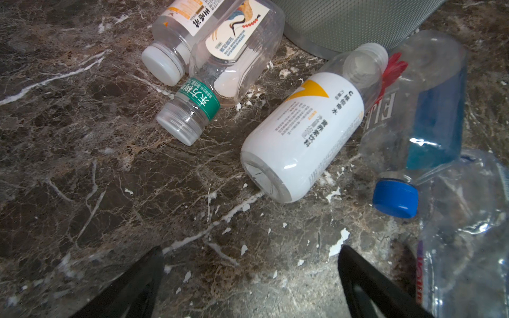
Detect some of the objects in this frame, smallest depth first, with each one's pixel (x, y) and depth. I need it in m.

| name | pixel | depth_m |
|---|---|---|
| white labeled plastic bottle | [285, 155] | 0.127 |
| clear bottle blue cap | [393, 197] | 0.148 |
| clear crumpled plastic bottle | [414, 127] | 0.152 |
| clear bottle white cap | [175, 120] | 0.155 |
| white labeled plastic bottle | [224, 65] | 0.162 |
| clear bottle green label | [197, 91] | 0.162 |
| clear bottle white cap | [161, 65] | 0.176 |
| white labeled plastic bottle | [184, 23] | 0.176 |
| clear bottle white cap | [377, 52] | 0.188 |
| gray mesh basket | [323, 29] | 0.214 |

